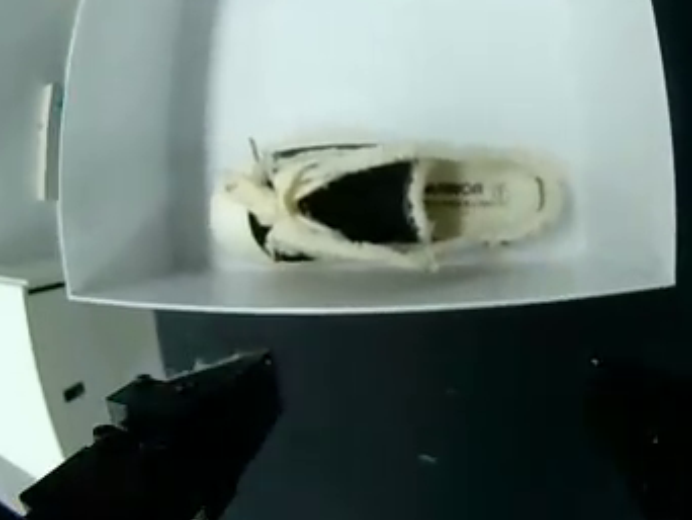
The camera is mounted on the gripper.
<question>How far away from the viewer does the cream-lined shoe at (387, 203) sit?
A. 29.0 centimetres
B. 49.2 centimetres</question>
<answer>A.</answer>
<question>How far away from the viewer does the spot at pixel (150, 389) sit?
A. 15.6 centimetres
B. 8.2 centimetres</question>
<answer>B.</answer>
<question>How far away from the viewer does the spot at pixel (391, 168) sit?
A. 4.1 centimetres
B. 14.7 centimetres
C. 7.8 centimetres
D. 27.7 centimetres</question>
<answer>D.</answer>
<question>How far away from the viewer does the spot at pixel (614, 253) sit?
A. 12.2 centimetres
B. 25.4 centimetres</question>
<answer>B.</answer>
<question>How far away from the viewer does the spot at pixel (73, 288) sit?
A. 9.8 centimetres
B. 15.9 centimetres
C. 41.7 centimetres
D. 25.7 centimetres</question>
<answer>D.</answer>
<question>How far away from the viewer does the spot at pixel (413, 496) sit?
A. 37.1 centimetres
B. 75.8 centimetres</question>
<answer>A.</answer>
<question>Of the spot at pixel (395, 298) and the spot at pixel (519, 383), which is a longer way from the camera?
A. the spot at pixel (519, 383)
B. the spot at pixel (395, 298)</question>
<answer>A.</answer>
